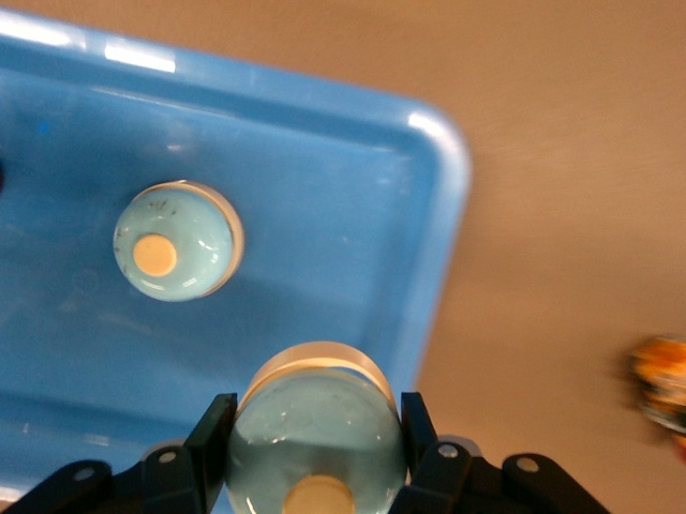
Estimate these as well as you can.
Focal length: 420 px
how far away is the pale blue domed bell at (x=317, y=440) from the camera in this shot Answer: Approximately 4.5 in.
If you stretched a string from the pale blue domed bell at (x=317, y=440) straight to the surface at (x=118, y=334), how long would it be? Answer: Best guess: 7.3 in.
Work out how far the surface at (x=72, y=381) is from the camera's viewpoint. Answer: 10.2 in, roughly.
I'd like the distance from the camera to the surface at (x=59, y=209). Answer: 9.1 in, roughly.
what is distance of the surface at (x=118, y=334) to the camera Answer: I'd say 9.8 in.
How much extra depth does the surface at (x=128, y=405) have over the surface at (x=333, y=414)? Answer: That's about 5.6 in.
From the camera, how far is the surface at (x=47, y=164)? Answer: That's 8.8 in.
